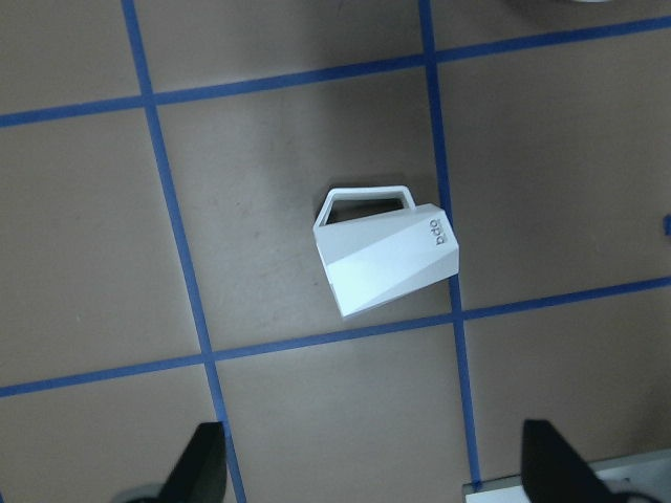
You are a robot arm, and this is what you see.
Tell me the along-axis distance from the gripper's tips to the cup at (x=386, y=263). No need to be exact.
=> Roughly 9 inches.
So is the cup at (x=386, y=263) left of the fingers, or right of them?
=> Confirmed: right.
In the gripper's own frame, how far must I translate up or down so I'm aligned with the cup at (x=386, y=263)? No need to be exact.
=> The gripper should go 1 inch up.
